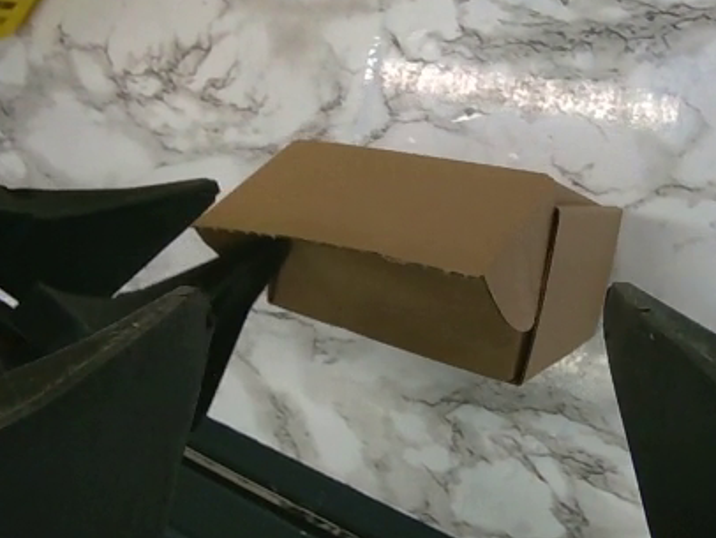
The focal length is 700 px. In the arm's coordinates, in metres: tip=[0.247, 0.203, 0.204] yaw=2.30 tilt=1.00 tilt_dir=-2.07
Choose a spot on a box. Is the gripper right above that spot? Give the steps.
Box: at (471, 267)
Spot straight below the gripper: (505, 284)
Offset right in the image ≈ -0.004 m
Offset up in the image ≈ 0.006 m
Image right, in the arm's axes = (cos(yaw), sin(yaw)) = (cos(2.30), sin(2.30)) = (-0.666, 0.746)
Image up, in the arm's axes = (-sin(yaw), cos(yaw)) = (-0.746, -0.666)
Move = offset right · image right + offset up · image up = -0.004 · (-0.666, 0.746) + 0.006 · (-0.746, -0.666) = (-0.002, -0.007) m
Target = tip + move = (0.247, 0.203) + (-0.002, -0.007) = (0.245, 0.196) m
Distance to move = √((-0.002)² + (-0.007)²) = 0.007 m
Lined up (within 0.02 m)? 0.007 < 0.02, so yes
